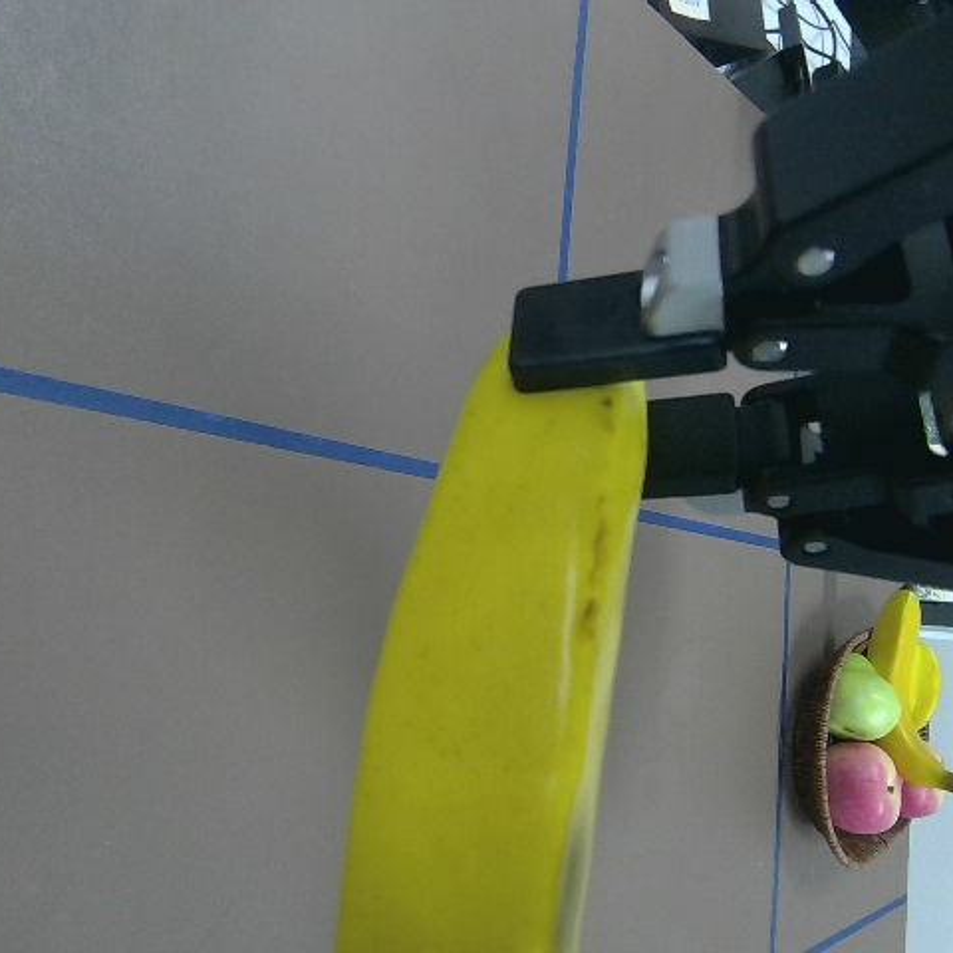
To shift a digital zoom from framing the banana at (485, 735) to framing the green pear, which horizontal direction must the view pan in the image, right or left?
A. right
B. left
A.
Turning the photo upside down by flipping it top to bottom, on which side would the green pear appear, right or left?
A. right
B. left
A.
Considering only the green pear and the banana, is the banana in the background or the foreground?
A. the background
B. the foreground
B.
